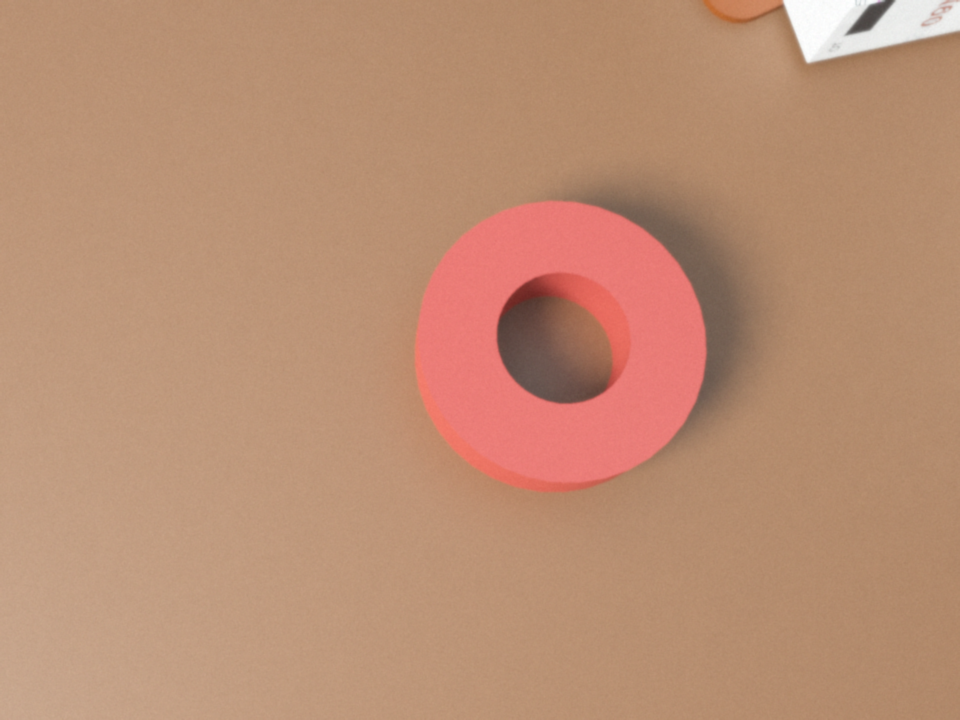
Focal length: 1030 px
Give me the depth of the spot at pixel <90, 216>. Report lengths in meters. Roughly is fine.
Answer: 0.26
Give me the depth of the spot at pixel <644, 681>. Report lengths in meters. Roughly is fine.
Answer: 0.24
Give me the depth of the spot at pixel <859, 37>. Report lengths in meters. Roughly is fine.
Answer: 0.28
